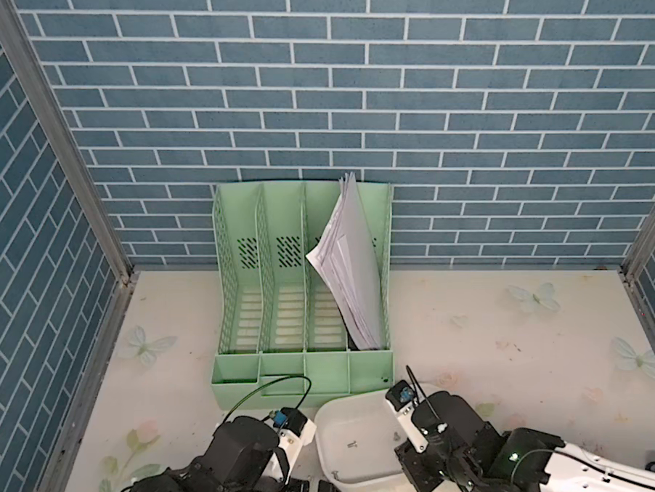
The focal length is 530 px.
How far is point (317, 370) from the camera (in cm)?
100.3
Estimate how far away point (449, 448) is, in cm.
62.0
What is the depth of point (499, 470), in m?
0.584
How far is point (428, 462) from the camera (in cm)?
70.7
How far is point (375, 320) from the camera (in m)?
1.093
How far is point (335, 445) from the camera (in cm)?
95.2
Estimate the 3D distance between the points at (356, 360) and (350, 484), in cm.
23.7
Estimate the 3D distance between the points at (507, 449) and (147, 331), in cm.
80.9
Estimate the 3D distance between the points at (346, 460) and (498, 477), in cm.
41.2
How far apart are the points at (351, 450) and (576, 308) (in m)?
0.598
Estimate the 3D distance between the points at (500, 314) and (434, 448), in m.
0.592
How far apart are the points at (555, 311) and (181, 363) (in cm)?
79.9
